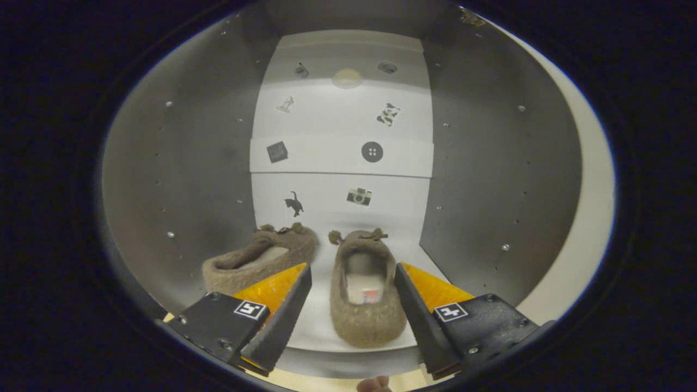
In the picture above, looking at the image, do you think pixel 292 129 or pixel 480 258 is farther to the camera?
pixel 292 129

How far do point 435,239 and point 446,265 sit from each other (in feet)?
0.20

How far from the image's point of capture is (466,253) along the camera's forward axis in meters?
0.19

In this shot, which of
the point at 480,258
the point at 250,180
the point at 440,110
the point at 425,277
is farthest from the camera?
the point at 250,180

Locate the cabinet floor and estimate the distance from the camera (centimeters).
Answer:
[316,319], 16.2 centimeters

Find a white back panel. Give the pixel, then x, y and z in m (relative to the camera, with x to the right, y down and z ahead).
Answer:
[343, 119], at (-0.017, -0.170, 0.285)

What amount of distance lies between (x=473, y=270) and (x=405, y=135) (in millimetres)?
273

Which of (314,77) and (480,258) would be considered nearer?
(480,258)

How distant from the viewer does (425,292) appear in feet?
0.31

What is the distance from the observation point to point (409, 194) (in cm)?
32.2

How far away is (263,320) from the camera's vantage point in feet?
0.20

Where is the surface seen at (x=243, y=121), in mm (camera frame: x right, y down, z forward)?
(-193, -163, 236)

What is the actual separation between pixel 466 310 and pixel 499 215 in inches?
5.28

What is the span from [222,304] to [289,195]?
273mm

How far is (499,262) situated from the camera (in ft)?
0.42

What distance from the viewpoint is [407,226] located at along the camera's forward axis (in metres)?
0.34

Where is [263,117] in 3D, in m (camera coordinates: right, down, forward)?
(-0.172, -0.188, 0.274)

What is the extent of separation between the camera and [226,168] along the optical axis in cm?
22.0

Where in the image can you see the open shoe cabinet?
[180,164]

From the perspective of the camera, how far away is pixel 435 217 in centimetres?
29.1
